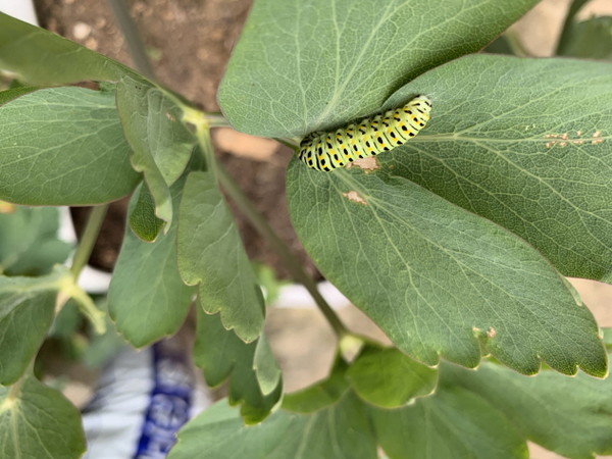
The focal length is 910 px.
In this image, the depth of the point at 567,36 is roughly 28.5 centimetres.
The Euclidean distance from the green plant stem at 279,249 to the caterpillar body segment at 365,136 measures 7.1 centimetres.
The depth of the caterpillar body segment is 19.8 centimetres.
